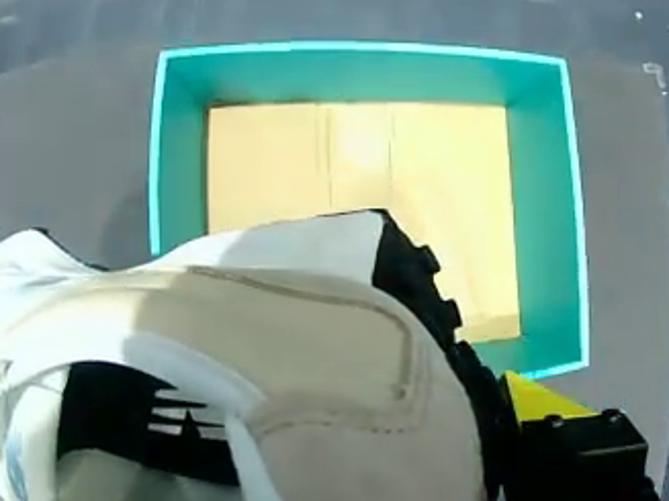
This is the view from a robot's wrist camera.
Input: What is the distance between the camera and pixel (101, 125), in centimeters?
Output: It's 46.7 centimetres away.
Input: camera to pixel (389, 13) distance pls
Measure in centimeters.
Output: Looks like 47.5 centimetres.
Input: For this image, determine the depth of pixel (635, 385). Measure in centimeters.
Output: It's roughly 48.6 centimetres from the lens.
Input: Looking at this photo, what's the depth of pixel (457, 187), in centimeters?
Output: Approximately 46.9 centimetres.
